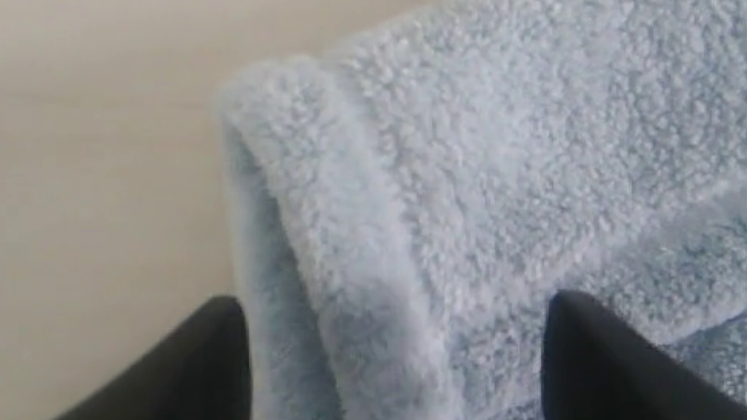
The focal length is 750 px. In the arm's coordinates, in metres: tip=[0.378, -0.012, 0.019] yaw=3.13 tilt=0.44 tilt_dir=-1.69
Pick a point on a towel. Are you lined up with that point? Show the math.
Towel: at (647, 125)
Where the gripper would land: (402, 371)
Error right in the image ≈ 0.049 m
Error up in the image ≈ 0.046 m
Image right, in the arm's axes = (cos(yaw), sin(yaw)) = (cos(3.13), sin(3.13)) = (-1.000, 0.012)
Image up, in the arm's axes = (-sin(yaw), cos(yaw)) = (-0.012, -1.000)
Move = error right · image right + error up · image up = 0.049 · (-1.000, 0.012) + 0.046 · (-0.012, -1.000) = (-0.050, -0.045) m
Goal = tip + move = (0.378, -0.012) + (-0.050, -0.045) = (0.328, -0.057) m
Distance to move = √((-0.050)² + (-0.045)²) = 0.067 m
Lined up (within 0.02 m)? 0.067 ≥ 0.02, so no
